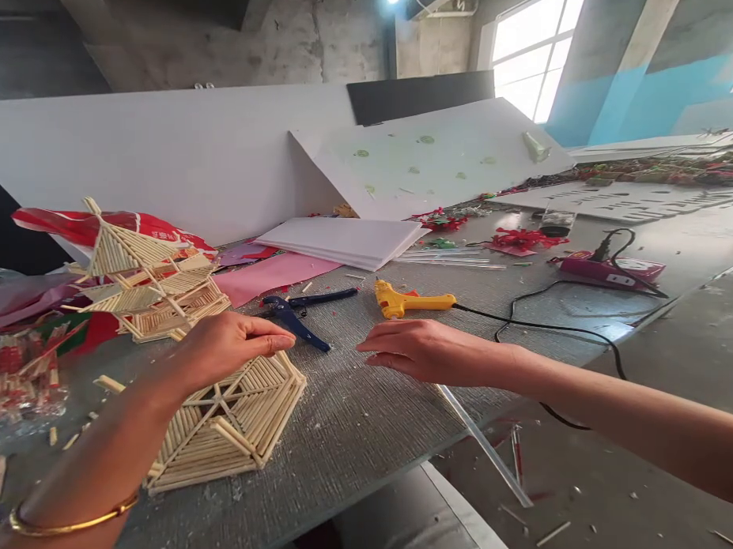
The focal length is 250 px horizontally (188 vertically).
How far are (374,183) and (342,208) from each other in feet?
0.519

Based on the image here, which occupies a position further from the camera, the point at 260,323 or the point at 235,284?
the point at 235,284

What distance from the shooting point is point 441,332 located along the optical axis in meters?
0.243

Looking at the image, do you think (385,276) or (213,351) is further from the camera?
(385,276)

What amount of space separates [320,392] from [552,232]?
2.183 ft

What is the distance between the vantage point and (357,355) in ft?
1.073

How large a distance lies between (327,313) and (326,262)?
0.231m

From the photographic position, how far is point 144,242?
0.335 m

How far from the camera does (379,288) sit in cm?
43.6

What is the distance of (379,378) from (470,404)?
9.1 cm

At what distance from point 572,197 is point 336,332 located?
0.942 metres

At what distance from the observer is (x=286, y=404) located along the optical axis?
10.11 inches

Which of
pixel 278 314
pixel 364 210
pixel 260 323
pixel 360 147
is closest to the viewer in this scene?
pixel 260 323

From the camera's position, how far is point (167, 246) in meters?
0.358

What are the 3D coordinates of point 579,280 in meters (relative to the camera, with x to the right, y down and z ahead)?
(0.330, 0.012, 0.458)

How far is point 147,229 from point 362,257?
0.497 meters

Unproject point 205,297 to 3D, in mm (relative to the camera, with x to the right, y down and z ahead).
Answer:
(-342, 66, 481)

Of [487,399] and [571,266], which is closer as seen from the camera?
[487,399]

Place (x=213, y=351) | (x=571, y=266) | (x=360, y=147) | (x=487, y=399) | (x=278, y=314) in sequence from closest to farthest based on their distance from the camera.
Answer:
(x=213, y=351) < (x=487, y=399) < (x=278, y=314) < (x=571, y=266) < (x=360, y=147)

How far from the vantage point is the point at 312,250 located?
0.688 metres

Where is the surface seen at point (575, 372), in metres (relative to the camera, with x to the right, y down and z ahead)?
(0.161, 0.102, 0.228)

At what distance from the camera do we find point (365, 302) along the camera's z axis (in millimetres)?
436

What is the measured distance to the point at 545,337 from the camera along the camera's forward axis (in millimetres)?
346
